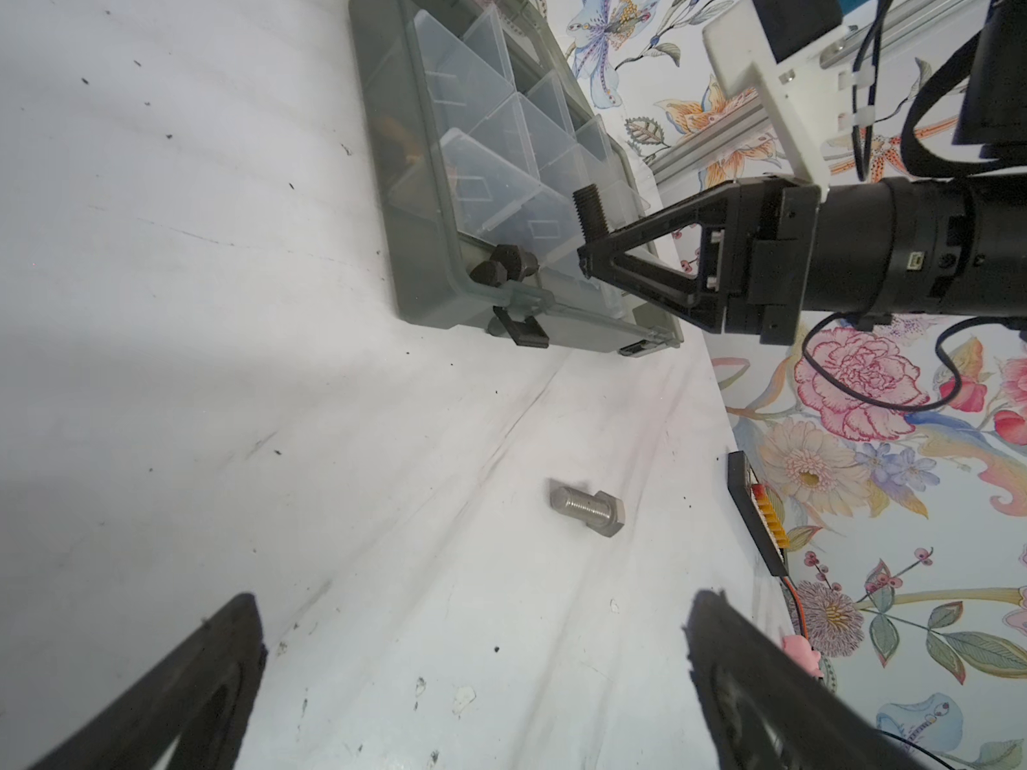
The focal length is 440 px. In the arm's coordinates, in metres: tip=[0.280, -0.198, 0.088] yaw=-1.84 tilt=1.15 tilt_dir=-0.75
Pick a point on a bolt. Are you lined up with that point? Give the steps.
Bolt: at (597, 509)
Spot straight below the gripper: (298, 619)
Gap right in the image ≈ 0.172 m
Gap up in the image ≈ 0.053 m
Image right, in the arm's axes = (cos(yaw), sin(yaw)) = (cos(-1.84), sin(-1.84)) = (-0.266, -0.964)
Image up, in the arm's axes = (-sin(yaw), cos(yaw)) = (0.964, -0.266)
Move = gap right × image right + gap up × image up = 0.172 × (-0.266, -0.964) + 0.053 × (0.964, -0.266) = (0.005, -0.180) m
Goal = tip + move = (0.280, -0.198) + (0.005, -0.180) = (0.285, -0.378) m
Length of the move = √(0.005² + (-0.180)²) = 0.180 m
Lined up (within 0.02 m)? 0.180 ≥ 0.02, so no
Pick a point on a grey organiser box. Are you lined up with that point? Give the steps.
Grey organiser box: at (490, 99)
Spot straight below the gripper: (298, 619)
Gap right in the image ≈ 0.045 m
Gap up in the image ≈ 0.253 m
Image right, in the arm's axes = (cos(yaw), sin(yaw)) = (cos(-1.84), sin(-1.84)) = (-0.266, -0.964)
Image up, in the arm's axes = (-sin(yaw), cos(yaw)) = (0.964, -0.266)
Move = gap right × image right + gap up × image up = 0.045 × (-0.266, -0.964) + 0.253 × (0.964, -0.266) = (0.232, -0.111) m
Goal = tip + move = (0.280, -0.198) + (0.232, -0.111) = (0.512, -0.309) m
Length of the move = √(0.232² + (-0.111)²) = 0.257 m
Lined up (within 0.02 m)? 0.257 ≥ 0.02, so no
